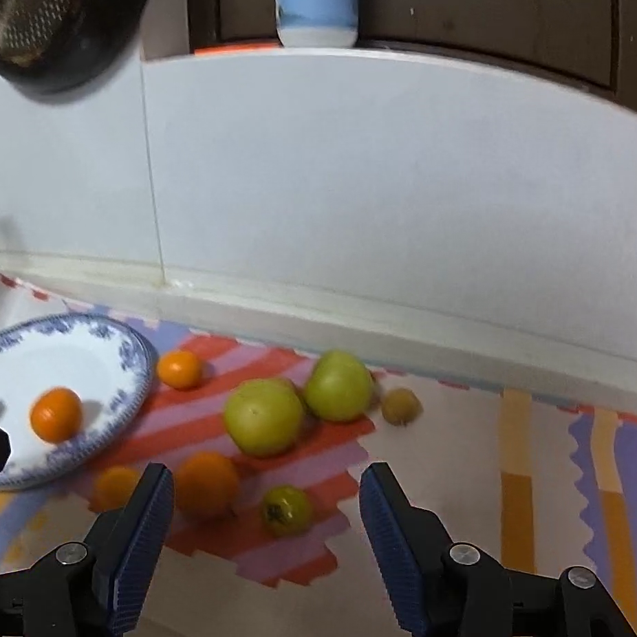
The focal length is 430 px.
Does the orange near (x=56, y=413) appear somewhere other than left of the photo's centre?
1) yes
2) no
2)
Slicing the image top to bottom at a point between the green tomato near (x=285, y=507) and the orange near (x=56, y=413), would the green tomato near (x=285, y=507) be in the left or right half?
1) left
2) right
2)
